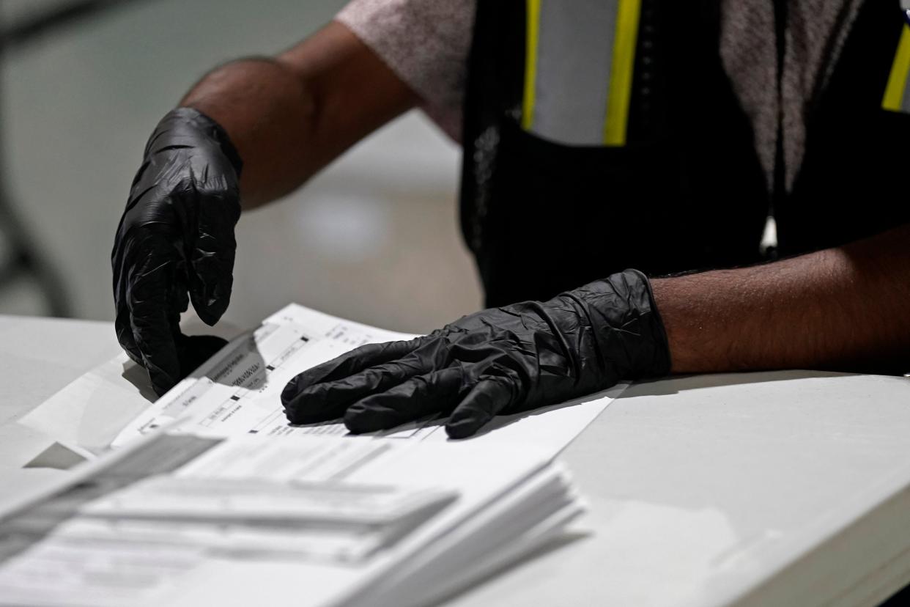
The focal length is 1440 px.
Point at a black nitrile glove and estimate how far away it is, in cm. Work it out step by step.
Pixel: (492, 362)
Opposite edges: (286, 409), (661, 324)
Size in pixels = √((661 − 286)² + (409 − 324)²) = 385 px
Physical size ≈ 22.0 cm
Distance = focal length × physical size ÷ size in pixels = 1440 × 22.0 ÷ 385 = 82.3 cm
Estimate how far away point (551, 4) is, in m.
1.070
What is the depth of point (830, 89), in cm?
99.2
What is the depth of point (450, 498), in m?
0.647
